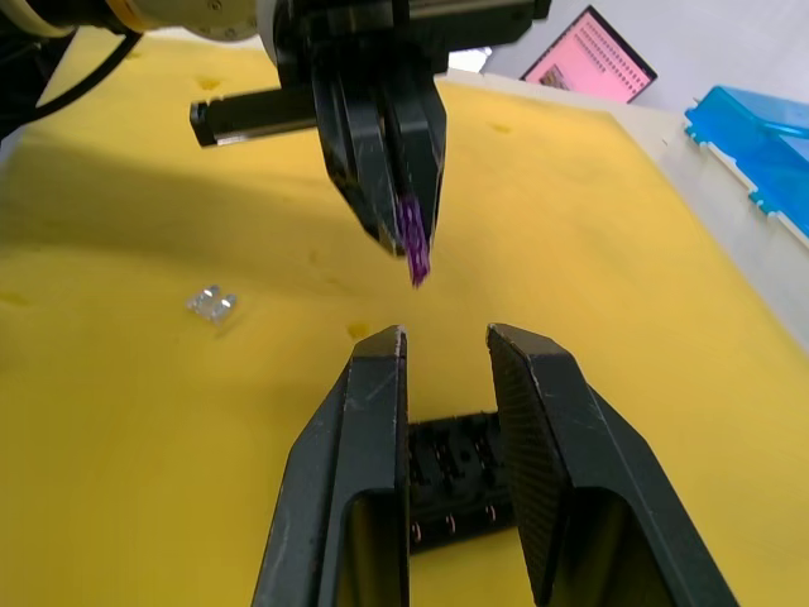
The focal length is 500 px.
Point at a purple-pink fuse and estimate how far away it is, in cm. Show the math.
Pixel: (408, 214)
Endpoints: (403, 196), (423, 278)
Size in pixels = sqrt((423 - 403)**2 + (278 - 196)**2) = 84 px
Real size ~ 2.1 cm
Depth = focal length * real size / size in pixels = 500 * 2.1 / 84 = 12.5 cm
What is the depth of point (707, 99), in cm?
50.3
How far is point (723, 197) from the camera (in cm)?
48.0
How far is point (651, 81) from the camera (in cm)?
92.2
